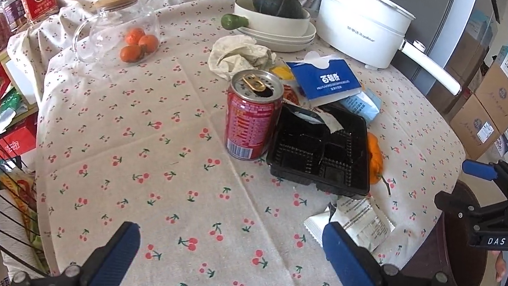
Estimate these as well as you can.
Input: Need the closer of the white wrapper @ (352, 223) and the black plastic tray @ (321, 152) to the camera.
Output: the white wrapper
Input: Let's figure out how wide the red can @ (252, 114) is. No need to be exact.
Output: about 5 cm
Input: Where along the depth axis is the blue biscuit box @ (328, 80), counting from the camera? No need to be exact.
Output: about 23 cm
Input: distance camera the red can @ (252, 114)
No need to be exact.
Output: about 18 cm
